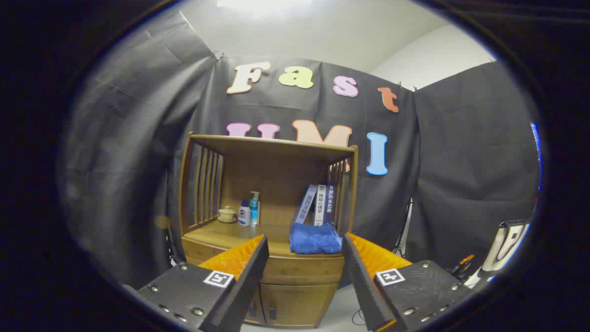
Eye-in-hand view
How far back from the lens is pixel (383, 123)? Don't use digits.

ninety-eight centimetres

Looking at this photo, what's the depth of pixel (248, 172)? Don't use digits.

seventy-nine centimetres

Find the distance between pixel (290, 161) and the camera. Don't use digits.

eighty-one centimetres

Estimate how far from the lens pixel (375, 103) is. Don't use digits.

one hundred one centimetres

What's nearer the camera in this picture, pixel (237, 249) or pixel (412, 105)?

pixel (237, 249)

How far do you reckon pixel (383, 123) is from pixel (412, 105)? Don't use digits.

fifty-one centimetres

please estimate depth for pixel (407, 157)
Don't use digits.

ninety-four centimetres

